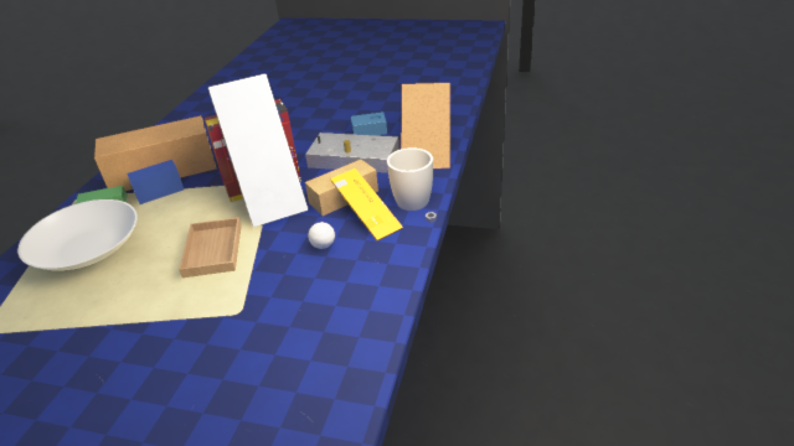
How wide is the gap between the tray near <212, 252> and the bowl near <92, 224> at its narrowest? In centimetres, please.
roughly 8.1 cm

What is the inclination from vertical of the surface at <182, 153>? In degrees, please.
roughly 0 deg

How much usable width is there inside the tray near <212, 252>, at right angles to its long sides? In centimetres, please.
roughly 7.3 cm

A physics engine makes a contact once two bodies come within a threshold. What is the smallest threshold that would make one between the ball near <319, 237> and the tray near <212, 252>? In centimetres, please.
roughly 11.2 cm

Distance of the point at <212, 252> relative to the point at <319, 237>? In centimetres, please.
roughly 17.4 cm

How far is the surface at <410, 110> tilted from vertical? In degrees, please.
roughly 44 deg

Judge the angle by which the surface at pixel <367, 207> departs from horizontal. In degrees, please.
roughly 20 deg

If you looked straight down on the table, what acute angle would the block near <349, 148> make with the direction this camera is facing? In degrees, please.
roughly 74 deg

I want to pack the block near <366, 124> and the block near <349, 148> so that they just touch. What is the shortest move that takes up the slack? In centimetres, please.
roughly 3.6 cm

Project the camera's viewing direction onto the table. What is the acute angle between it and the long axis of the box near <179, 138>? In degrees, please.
roughly 72 deg

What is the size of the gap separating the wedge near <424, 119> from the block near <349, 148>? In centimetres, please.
roughly 0.9 cm

